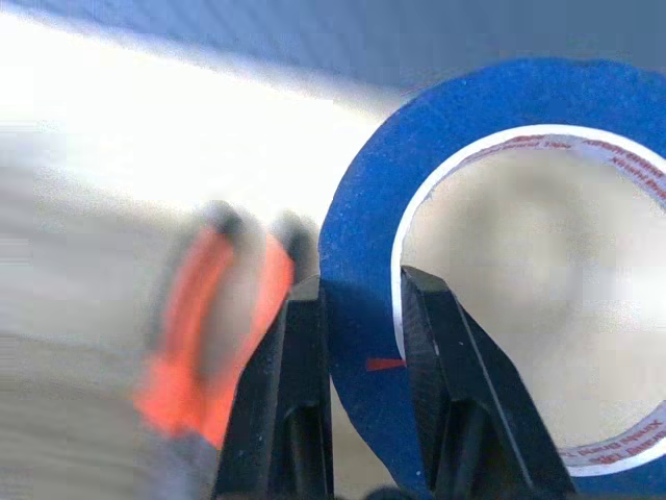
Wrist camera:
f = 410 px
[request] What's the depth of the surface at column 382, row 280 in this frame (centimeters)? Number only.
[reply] 9.6
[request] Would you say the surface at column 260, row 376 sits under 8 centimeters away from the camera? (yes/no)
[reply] yes
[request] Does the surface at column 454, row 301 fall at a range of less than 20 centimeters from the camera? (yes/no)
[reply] yes
